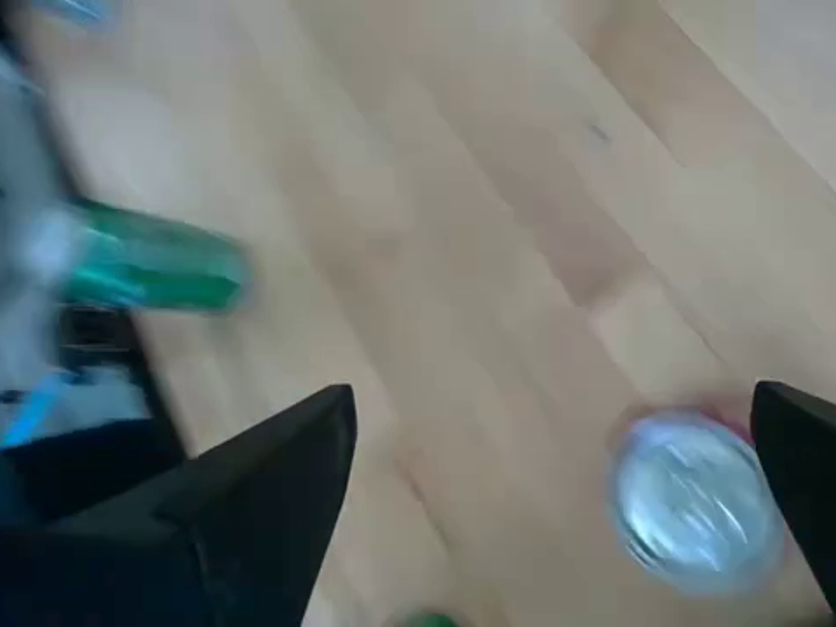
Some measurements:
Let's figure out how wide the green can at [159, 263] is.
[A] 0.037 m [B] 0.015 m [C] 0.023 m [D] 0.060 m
D
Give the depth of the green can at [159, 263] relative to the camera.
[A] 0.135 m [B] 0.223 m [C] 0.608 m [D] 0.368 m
D
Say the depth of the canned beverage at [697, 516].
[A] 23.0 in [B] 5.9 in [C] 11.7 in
C
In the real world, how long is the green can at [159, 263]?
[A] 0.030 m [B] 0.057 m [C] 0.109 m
C
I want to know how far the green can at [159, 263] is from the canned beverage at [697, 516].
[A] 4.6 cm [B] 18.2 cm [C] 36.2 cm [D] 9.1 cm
C
